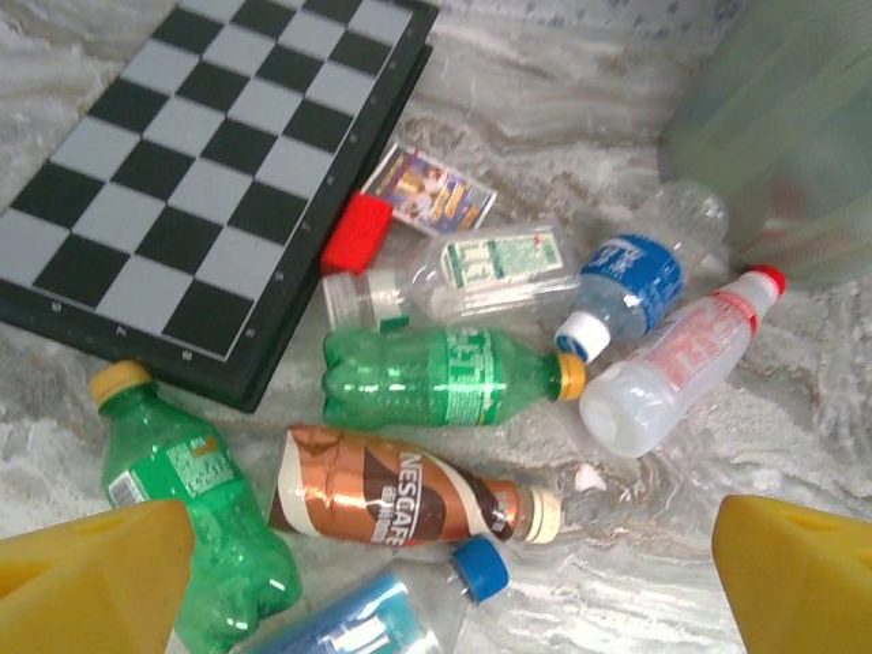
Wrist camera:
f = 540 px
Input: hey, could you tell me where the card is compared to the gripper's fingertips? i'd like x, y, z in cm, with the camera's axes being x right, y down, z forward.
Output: (-1.1, -13.6, 30.5)
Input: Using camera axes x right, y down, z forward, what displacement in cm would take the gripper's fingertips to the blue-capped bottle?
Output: (1.4, 9.3, 18.9)
